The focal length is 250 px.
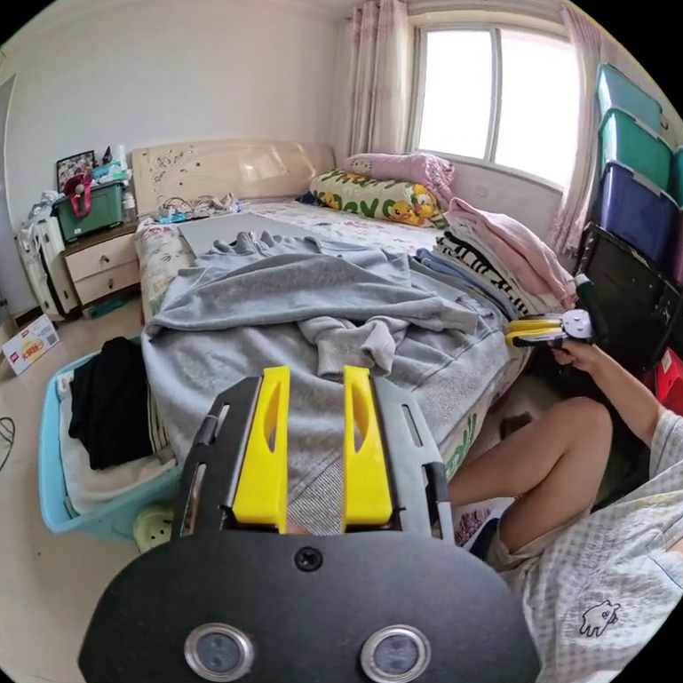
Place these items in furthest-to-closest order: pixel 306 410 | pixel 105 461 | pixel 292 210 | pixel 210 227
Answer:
pixel 292 210 → pixel 210 227 → pixel 105 461 → pixel 306 410

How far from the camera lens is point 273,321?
59.8cm

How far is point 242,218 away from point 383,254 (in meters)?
1.730

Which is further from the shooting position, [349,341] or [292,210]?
[292,210]

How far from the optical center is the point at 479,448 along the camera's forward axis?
1.341 m

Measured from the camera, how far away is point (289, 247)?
1154mm

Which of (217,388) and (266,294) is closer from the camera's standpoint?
(217,388)

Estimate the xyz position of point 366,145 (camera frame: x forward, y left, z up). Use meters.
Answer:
(3.193, -0.457, 3.013)

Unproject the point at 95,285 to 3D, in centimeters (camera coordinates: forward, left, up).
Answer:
(182.7, 262.4, 68.9)

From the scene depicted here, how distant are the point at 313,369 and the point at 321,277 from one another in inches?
13.01

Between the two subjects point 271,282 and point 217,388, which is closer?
point 217,388

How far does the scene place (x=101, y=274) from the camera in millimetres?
1833

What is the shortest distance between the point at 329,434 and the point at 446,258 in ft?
3.387

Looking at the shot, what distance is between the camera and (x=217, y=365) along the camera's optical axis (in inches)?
19.37

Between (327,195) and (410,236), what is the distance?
5.410ft

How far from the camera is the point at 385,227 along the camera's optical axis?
207.4cm

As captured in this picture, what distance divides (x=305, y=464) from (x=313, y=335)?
29.0 centimetres

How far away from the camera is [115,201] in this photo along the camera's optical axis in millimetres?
1835

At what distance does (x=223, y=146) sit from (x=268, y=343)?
3.816m

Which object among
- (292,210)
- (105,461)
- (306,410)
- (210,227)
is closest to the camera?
(306,410)

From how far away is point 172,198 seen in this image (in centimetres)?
225.0

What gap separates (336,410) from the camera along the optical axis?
0.407 m

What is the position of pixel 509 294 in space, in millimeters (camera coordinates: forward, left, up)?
(914, -701, 205)
